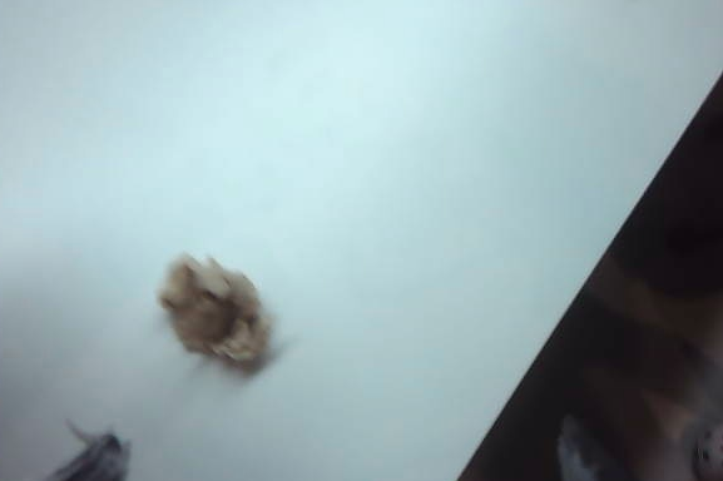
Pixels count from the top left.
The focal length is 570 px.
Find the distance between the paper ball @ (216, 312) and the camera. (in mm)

Roughly 292 millimetres

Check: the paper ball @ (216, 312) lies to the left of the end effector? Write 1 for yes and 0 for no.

1

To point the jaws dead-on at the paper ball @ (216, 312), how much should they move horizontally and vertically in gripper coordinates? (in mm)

Left by 83 millimetres; down by 104 millimetres

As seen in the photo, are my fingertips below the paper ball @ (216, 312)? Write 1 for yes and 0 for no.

1

